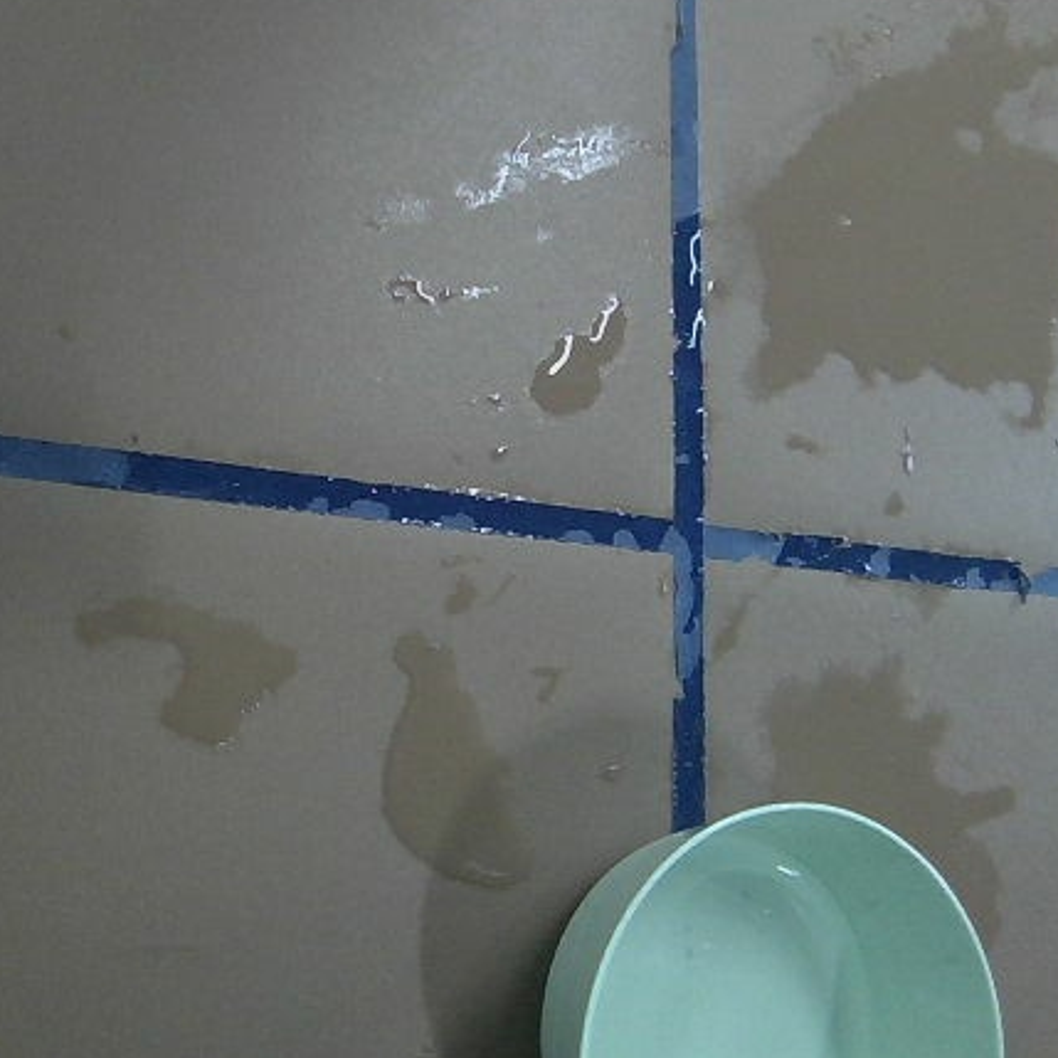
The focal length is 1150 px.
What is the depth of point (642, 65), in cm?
35.7
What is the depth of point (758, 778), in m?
0.33
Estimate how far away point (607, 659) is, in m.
0.32
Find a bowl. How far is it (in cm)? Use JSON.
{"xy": [780, 933], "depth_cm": 31.4}
